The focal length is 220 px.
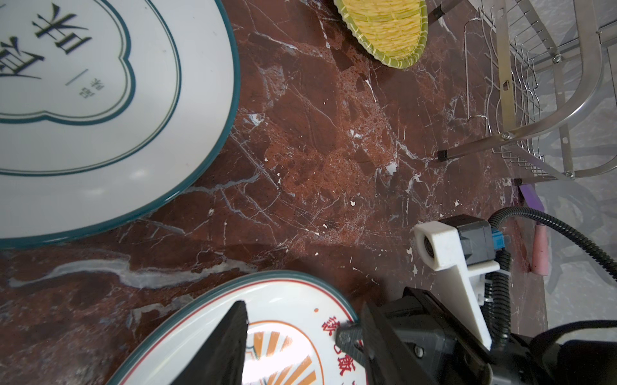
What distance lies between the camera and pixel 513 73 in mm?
550

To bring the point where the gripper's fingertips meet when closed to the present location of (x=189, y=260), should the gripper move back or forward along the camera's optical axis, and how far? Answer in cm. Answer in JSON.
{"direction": "forward", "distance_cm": 5.4}

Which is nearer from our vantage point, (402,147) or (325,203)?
(325,203)

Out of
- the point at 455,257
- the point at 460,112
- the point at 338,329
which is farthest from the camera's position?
the point at 460,112

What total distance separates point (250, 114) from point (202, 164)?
0.213ft

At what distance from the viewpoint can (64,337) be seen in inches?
4.55

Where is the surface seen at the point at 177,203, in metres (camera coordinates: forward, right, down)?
(0.148, -0.089, 0.008)

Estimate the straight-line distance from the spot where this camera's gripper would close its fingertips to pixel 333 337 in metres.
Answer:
0.11

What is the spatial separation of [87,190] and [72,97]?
0.05 m

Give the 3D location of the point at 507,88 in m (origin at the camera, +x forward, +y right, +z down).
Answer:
(0.270, 0.250, -0.121)

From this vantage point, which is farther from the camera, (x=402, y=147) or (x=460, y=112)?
(x=460, y=112)

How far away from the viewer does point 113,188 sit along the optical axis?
4.72 inches

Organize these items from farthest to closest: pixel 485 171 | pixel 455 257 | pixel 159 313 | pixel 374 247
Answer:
pixel 485 171, pixel 374 247, pixel 455 257, pixel 159 313

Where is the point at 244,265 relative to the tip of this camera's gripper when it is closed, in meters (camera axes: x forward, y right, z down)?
(0.072, -0.048, 0.003)

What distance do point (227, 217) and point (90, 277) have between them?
8.0 centimetres

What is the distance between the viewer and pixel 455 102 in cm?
36.9

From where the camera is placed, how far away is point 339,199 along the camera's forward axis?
0.22m

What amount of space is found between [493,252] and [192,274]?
0.719ft

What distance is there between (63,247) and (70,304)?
30 mm

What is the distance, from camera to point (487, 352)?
15.1 centimetres

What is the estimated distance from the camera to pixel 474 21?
1.455 feet

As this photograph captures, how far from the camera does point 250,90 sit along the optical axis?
18.1cm

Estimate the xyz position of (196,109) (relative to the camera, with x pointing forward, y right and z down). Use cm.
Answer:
(14.6, -7.5, -5.2)

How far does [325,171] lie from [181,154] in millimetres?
124

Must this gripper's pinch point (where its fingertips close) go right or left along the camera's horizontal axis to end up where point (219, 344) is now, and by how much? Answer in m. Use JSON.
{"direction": "left", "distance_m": 0.027}

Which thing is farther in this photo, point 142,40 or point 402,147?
point 402,147

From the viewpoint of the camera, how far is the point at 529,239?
0.50m
